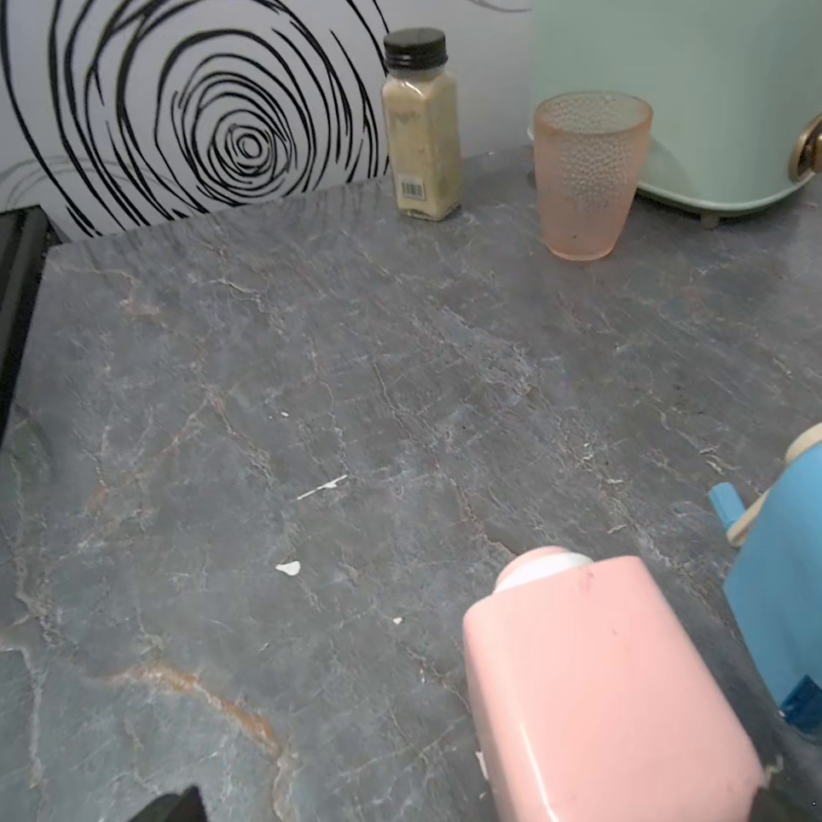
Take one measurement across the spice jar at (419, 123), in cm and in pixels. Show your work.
Physical span ≈ 5.0 cm
Opposite edges: (387, 126), (457, 121)
Span in pixels = sqrt((457 - 387)^2 + (126 - 121)^2) = 70 px
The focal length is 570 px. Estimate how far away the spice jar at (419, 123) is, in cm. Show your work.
Depth = focal length * physical span / span in pixels = 570 * 5.0 / 70 = 40.7 cm
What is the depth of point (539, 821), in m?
0.117
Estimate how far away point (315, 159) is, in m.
0.547
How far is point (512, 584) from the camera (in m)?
0.154
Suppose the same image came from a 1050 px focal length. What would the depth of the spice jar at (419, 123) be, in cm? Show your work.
Depth = focal length * physical span / span in pixels = 1050 * 5.0 / 70 = 75.0 cm
